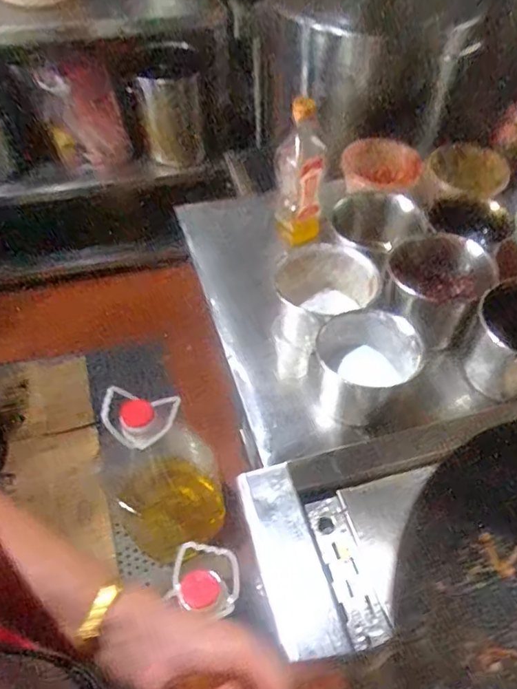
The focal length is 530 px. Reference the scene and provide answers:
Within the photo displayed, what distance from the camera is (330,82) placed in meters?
1.21

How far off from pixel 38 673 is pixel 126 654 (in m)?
0.06

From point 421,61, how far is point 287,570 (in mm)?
1033

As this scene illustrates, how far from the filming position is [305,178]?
959mm

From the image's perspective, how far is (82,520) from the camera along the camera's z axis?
1.57 metres

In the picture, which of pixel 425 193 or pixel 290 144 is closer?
pixel 290 144

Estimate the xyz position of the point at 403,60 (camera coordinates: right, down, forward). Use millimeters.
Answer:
(289, -529, 1181)

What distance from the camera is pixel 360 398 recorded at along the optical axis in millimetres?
735

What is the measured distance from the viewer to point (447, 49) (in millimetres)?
1154

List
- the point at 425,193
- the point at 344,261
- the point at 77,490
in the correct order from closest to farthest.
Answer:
the point at 344,261
the point at 425,193
the point at 77,490

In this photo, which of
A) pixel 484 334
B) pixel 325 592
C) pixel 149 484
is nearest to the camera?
pixel 325 592

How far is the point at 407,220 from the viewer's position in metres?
0.92

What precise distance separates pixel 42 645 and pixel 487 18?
4.086 ft

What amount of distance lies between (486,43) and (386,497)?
0.92 meters

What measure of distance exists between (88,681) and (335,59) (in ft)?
3.95

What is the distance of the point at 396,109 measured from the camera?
1.24m

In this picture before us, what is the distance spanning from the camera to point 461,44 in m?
1.14

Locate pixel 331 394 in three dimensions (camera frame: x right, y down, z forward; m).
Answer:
(0.105, 0.078, 0.753)

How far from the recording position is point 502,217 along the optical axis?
3.037ft

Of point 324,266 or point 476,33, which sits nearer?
point 324,266

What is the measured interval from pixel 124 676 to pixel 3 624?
8.4 centimetres

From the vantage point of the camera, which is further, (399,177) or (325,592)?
(399,177)

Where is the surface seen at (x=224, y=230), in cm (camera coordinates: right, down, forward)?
(-5.9, -18.9, 104.7)
